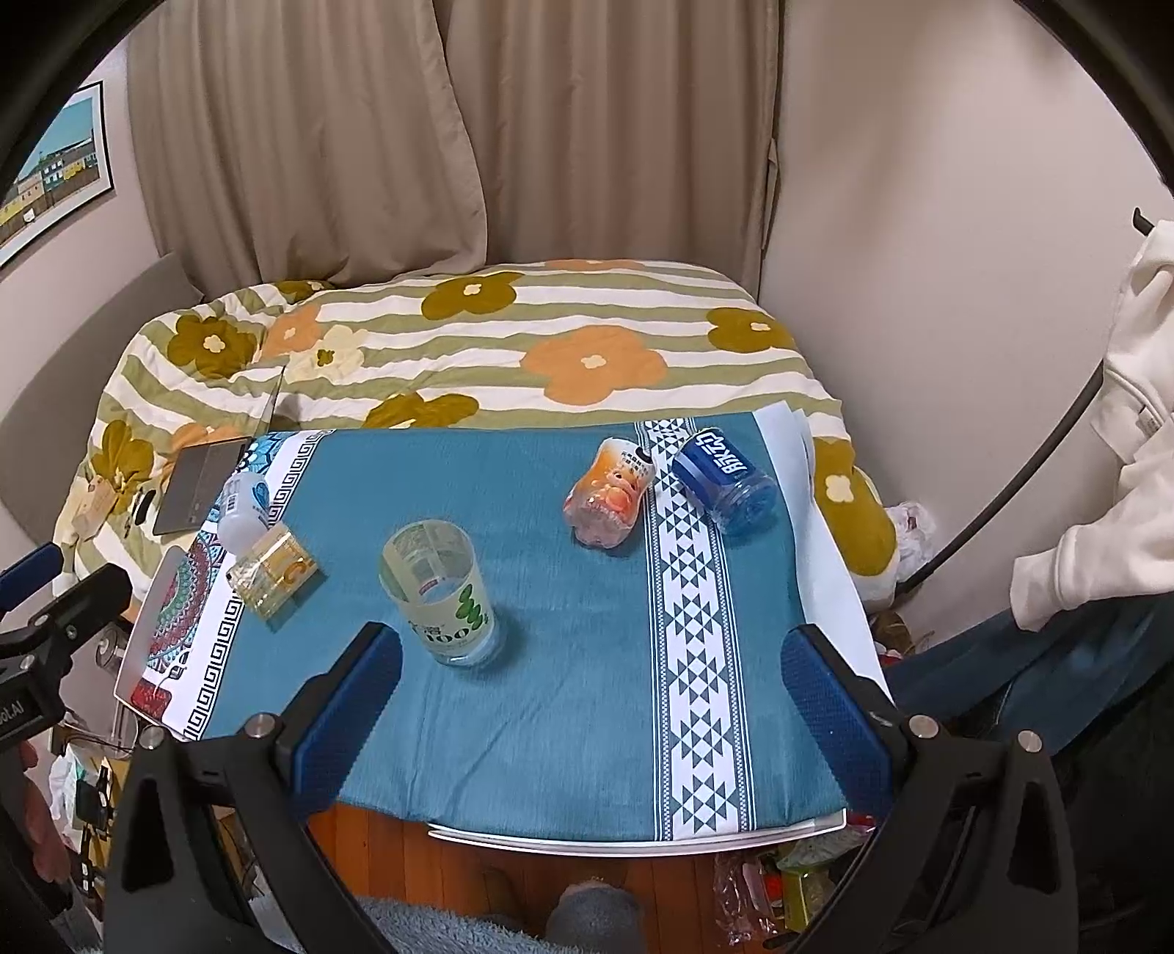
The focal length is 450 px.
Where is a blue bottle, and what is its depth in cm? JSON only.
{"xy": [739, 498], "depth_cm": 36.0}
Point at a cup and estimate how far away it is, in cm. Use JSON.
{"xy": [430, 574], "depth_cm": 30.7}
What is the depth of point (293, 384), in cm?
88.1
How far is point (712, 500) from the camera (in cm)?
38.0
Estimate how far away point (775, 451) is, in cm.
46.3
